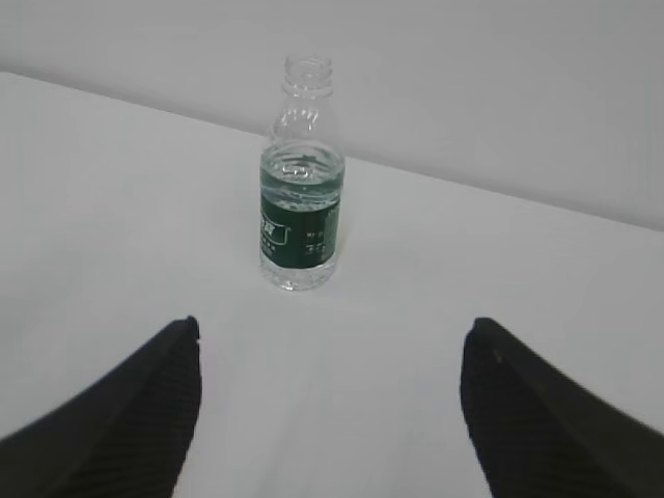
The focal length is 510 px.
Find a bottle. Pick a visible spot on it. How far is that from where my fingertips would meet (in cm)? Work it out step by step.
Where the fingertips would meet: pixel (329, 336), depth ~ 12.1 cm
Bottle: pixel (303, 163), depth ~ 33.7 cm
Ahead = object depth - fingertip depth = 33.7 - 12.1 = 21.6 cm
Right of the fingertips ~ -1.9 cm
Down from the fingertips ~ -7.0 cm
Distance = sqrt(ahead**2 + right**2 + down**2) = sqrt(21.6**2 + (-1.9)**2 + (-7.0)**2) = 22.8 cm
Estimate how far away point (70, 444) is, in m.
0.070
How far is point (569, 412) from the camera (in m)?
0.078
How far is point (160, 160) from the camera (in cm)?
52.5
